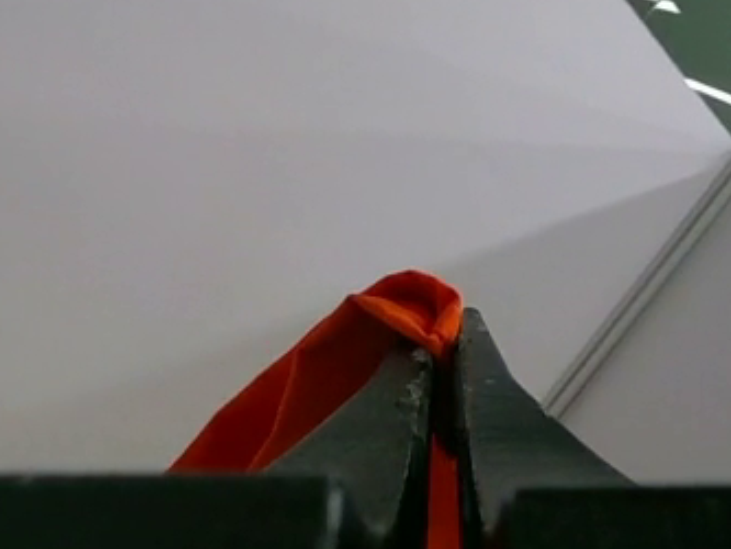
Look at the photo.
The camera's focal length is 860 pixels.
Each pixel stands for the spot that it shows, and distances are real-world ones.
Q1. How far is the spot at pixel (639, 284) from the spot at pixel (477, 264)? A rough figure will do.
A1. About 28 cm apart.

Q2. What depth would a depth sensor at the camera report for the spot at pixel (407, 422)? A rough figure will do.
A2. Estimated at 9 cm.

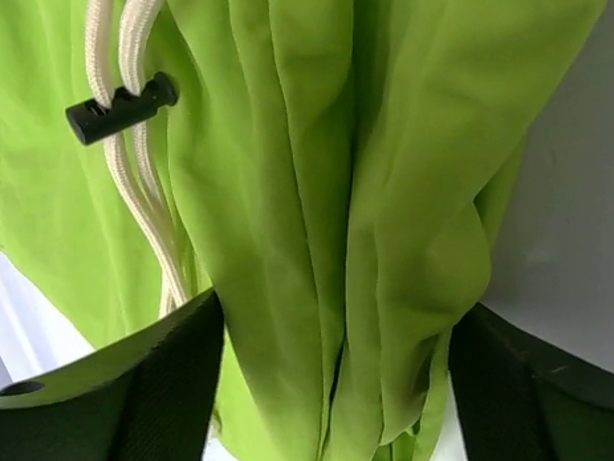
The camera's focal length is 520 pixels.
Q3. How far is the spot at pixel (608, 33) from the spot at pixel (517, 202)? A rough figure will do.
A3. About 5 cm apart.

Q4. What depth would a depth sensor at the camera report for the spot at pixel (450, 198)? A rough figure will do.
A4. Estimated at 11 cm.

